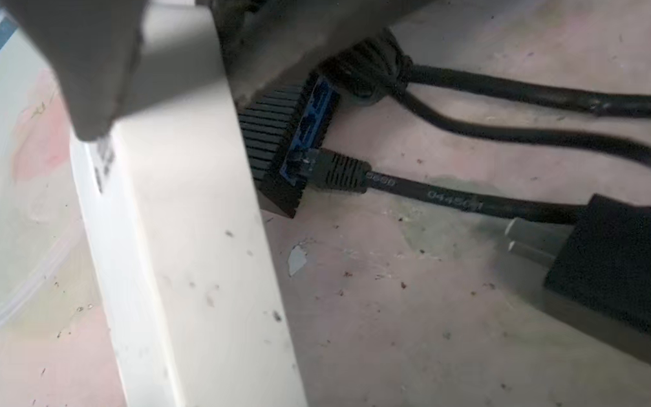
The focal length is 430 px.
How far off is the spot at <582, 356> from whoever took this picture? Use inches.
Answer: About 5.2 inches
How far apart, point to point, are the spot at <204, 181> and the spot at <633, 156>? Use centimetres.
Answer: About 13.8 centimetres
